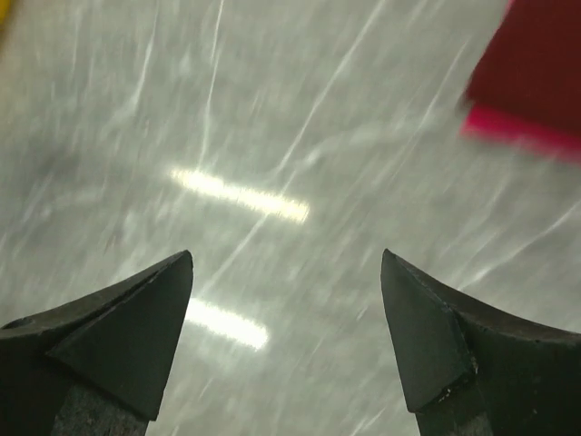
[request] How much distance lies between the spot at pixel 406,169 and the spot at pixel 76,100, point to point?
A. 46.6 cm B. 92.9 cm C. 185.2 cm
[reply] A
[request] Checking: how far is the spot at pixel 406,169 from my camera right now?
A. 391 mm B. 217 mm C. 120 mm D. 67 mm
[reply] A
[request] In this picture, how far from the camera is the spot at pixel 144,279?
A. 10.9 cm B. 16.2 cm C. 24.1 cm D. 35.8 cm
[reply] A
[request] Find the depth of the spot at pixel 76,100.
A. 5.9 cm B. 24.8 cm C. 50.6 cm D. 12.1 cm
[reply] C
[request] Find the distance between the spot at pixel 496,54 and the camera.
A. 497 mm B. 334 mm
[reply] B
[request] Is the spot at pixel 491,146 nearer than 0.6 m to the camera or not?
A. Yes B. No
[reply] A
